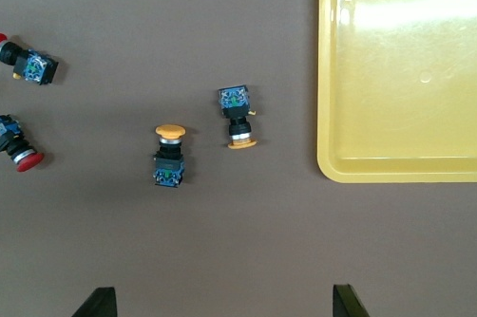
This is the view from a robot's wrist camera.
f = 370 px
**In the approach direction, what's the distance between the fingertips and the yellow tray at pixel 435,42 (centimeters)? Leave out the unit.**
30.2

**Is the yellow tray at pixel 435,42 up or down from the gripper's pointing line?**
up

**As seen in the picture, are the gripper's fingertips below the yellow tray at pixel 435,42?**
yes

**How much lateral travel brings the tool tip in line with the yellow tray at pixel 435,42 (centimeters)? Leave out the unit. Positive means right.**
24.2

